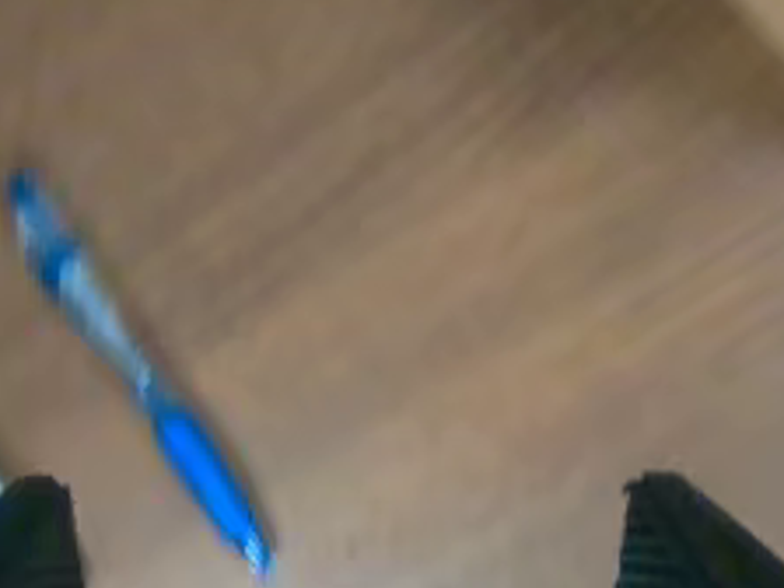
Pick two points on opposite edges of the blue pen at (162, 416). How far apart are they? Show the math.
Actual size ≈ 14.3 cm
Opposite edges: (7, 183), (267, 573)
Apparent size = √((267 - 7)² + (573 - 183)²) = 469 px
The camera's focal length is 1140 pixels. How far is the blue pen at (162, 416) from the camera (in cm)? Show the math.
Distance = focal length × actual size / apparent size = 1140 × 14.3 / 469 = 34.8 cm
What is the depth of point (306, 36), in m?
0.339
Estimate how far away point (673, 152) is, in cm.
33.0
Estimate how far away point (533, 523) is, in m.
0.341
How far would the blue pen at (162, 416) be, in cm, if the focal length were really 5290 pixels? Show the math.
Distance = focal length × actual size / apparent size = 5290 × 14.3 / 469 = 161.3 cm
